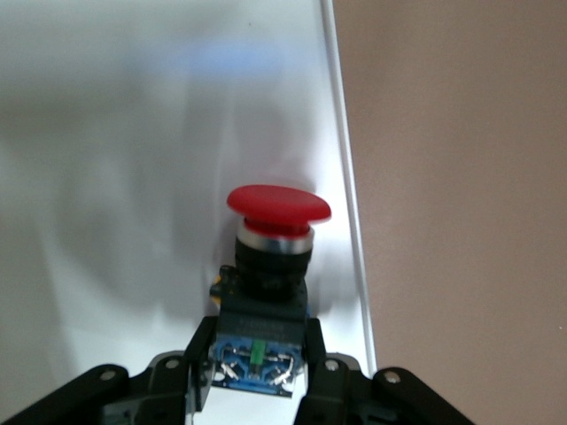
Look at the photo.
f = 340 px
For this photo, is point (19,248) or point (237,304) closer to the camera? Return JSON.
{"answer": "point (237,304)"}
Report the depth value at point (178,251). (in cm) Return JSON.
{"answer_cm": 16.3}
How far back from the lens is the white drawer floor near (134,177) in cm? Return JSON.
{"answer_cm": 15.6}
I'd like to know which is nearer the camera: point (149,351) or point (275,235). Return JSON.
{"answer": "point (275,235)"}
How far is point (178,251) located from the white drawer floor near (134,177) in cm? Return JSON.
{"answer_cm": 4.0}
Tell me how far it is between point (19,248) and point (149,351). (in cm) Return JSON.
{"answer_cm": 7.9}
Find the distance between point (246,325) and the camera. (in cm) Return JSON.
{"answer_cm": 12.9}
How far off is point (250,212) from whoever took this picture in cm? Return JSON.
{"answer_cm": 12.8}
